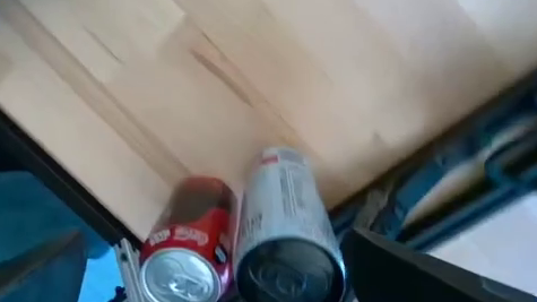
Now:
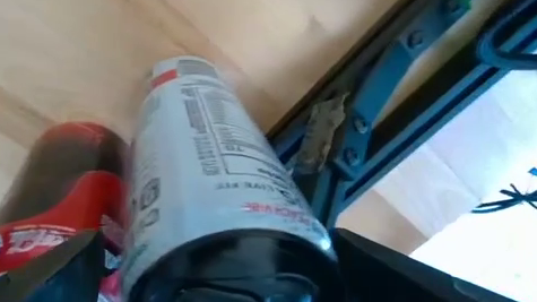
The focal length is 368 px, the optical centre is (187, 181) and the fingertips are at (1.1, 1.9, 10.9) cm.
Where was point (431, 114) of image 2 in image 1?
[458, 218]
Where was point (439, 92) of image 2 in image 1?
[464, 203]
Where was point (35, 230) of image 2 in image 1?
[187, 230]
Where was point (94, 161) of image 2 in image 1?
[217, 201]
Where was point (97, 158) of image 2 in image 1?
[218, 200]
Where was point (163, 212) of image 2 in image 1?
[262, 225]
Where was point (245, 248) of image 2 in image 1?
[297, 248]
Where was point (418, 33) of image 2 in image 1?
[450, 157]
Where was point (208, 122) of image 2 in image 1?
[292, 189]
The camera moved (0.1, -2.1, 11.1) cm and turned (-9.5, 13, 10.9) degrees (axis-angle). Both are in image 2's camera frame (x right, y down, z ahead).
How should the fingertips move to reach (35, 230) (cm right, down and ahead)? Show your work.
Same point in image 1: (187, 230)
Lens distortion: small
Corrected for the turn = (187, 230) rotated by (9.5, -13, -10.9) degrees = (106, 176)
Parallax in x = 106 - 35 = 71 px
Pixels from centre = 106 - 187 = -81 px
Depth = (focal length * move right - pixels from centre * move ahead) / parallax = (368 * 0.1 - (-81) * 11.1) / 71 = (36.8 - (-899.1)) / 71 = 935.9 / 71 = 13.2 cm
Right of the camera = (x - centre x) * depth / focal length = (35 - 187) * 13.2 / 368 = -5.5 cm
Down from the camera = (y - centre y) * depth / focal length = (230 - 181) * 13.2 / 368 = 1.8 cm
Offset = (right, down, depth) - fingertips = (-5.5, 1.8, 13.2) - (1.1, 1.9, 10.9) = (-6.6, -0.1, 2.3) cm
Between the fingers? no
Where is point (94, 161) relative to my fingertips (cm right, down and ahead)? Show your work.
Same point in image 1: (217, 201)
Lens distortion: small
Corrected for the turn = (217, 201) rotated by (9.5, -13, -10.9) degrees = (131, 142)
Parallax in x = 131 - 94 = 37 px
Pixels from centre = 131 - 187 = -56 px
Depth = (focal length * move right - pixels from centre * move ahead) / parallax = (368 * 0.1 - (-56) * 11.1) / 37 = (36.8 - (-621.6)) / 37 = 658.4 / 37 = 17.8 cm
Right of the camera = (x - centre x) * depth / focal length = (94 - 187) * 17.8 / 368 = -4.5 cm
Down from the camera = (y - centre y) * depth / focal length = (161 - 181) * 17.8 / 368 = -1.0 cm
Offset = (right, down, depth) - fingertips = (-4.5, -1.0, 17.8) - (1.1, 1.9, 10.9) = (-5.6, -2.9, 6.9) cm
Between the fingers? no
